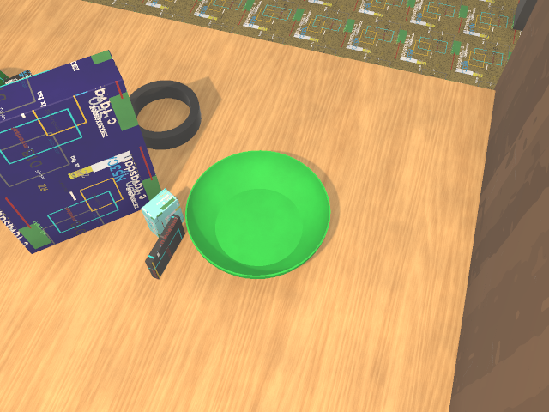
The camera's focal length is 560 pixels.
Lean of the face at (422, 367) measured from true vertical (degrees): 90
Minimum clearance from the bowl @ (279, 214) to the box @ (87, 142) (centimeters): 4
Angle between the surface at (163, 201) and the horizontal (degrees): 0
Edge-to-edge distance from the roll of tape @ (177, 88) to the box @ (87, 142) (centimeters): 4
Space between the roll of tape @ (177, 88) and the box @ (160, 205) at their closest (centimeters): 9
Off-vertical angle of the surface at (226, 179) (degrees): 42
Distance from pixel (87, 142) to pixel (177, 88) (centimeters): 23
